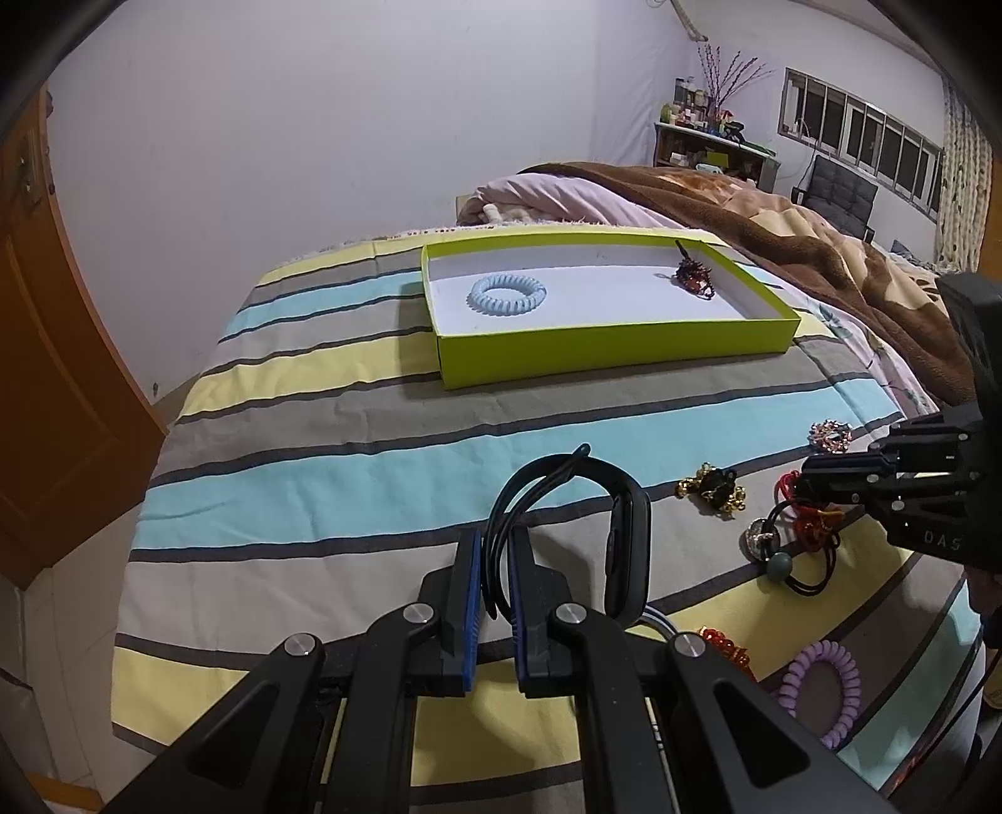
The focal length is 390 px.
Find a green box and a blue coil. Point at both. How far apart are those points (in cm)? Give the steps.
Green box: at (471, 357), depth ≈ 19.6 cm
Blue coil: at (530, 289), depth ≈ 27.6 cm
Offset in the image plane ≈ 8.1 cm
Depth offset = 27.6 - 19.6 = 8.0 cm
Straight-line distance = √(offset in the image plane² + depth offset²) = √(8.1² + 8.0²) = 11.4 cm
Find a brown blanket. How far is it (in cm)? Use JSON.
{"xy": [791, 241], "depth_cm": 50.3}
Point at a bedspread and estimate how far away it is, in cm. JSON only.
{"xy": [321, 473], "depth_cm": 17.4}
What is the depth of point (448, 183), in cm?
117.2
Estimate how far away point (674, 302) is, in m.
0.28
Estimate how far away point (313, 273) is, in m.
0.34
